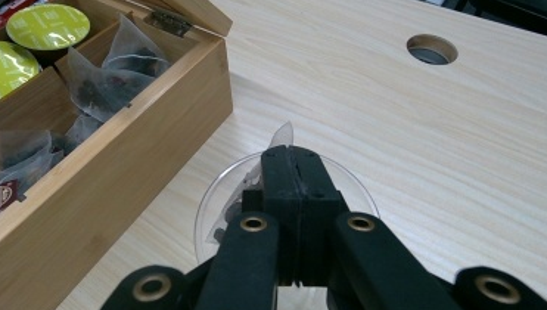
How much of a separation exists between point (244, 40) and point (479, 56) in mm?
241

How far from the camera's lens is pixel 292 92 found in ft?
0.970

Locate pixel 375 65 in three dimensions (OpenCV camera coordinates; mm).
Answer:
(100, -88, 319)

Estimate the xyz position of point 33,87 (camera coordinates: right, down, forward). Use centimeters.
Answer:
(-15.2, -4.2, 19.3)

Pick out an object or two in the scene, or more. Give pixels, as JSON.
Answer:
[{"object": "clear glass cup", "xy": [215, 195]}, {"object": "translucent tea bag", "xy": [282, 133]}]

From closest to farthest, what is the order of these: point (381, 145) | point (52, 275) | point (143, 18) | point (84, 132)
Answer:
point (52, 275) < point (84, 132) < point (143, 18) < point (381, 145)

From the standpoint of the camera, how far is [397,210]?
0.756ft

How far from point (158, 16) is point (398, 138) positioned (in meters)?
0.211

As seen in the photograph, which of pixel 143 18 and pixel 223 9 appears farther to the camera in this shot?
pixel 223 9

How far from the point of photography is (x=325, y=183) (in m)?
0.089

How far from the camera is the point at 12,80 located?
20.5 cm

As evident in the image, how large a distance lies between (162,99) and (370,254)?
0.162 meters

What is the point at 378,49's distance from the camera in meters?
0.333

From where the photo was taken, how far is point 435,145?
26.5cm

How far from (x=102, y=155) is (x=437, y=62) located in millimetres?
319

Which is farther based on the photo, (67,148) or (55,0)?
(55,0)

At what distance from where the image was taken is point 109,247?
0.207m

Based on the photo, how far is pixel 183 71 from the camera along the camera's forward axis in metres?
0.198
